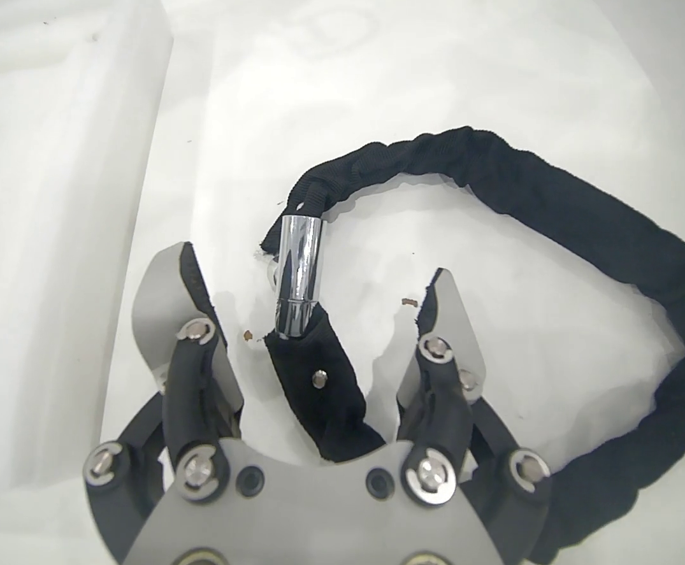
- estimated depth of point (321, 199): 150 mm
- point (481, 441) depth (from camera): 81 mm
- 3D dist point (481, 441) to point (321, 199): 116 mm
- estimated 3D distance, point (305, 502) to point (278, 56): 263 mm
- lens-to-point (178, 320) distance: 87 mm
- foreground pick, point (278, 56) vs point (305, 502): point (305, 502)
- real distance point (19, 320) to point (28, 93): 155 mm
- measured depth of point (28, 93): 156 mm
